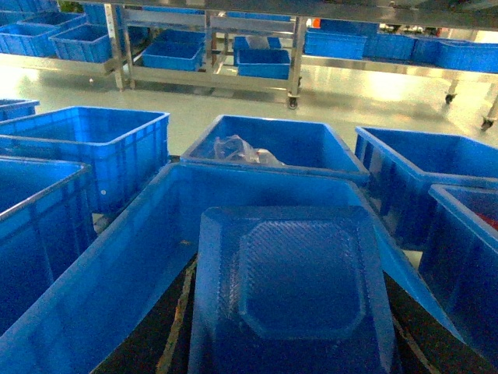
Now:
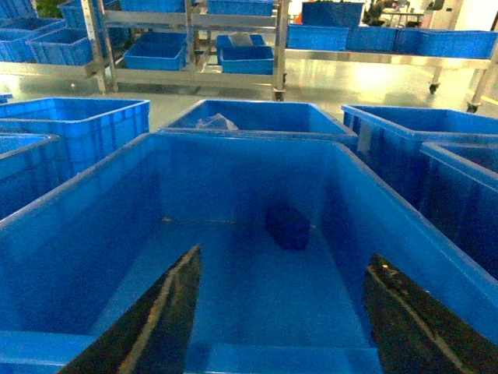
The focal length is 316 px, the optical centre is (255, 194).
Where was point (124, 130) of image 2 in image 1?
[145, 146]
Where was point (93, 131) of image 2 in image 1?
[118, 151]
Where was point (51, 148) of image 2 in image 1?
[83, 177]
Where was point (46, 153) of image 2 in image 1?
[79, 183]
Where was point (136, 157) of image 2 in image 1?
[162, 191]
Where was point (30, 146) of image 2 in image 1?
[67, 179]
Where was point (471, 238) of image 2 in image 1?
[470, 288]
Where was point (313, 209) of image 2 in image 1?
hidden
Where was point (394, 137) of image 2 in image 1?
[404, 174]
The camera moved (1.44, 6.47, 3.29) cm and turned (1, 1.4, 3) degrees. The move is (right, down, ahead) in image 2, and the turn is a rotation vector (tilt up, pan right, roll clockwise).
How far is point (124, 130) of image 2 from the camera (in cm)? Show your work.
In image 1: (145, 146)
Lens distortion: small
Without the rotation = (145, 146) rotated by (-1, -1.4, -3) degrees = (134, 157)
Parallax in y = 157 - 130 = 27 px
Pixels from centre = 157 - 194 = -37 px
Depth = (focal length * move down - pixels from centre * move ahead) / parallax = (316 * 6.47 - (-37) * 3.29) / 27 = (2044.52 - (-121.73)) / 27 = 2166.25 / 27 = 80.2 cm
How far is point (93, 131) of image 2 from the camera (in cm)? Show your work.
In image 1: (118, 151)
Lens distortion: small
Without the rotation = (118, 151) rotated by (-1, -1.4, -3) degrees = (107, 164)
Parallax in y = 164 - 131 = 33 px
Pixels from centre = 164 - 194 = -30 px
Depth = (focal length * move down - pixels from centre * move ahead) / parallax = (316 * 6.47 - (-30) * 3.29) / 33 = (2044.52 - (-98.7)) / 33 = 2143.22 / 33 = 64.9 cm
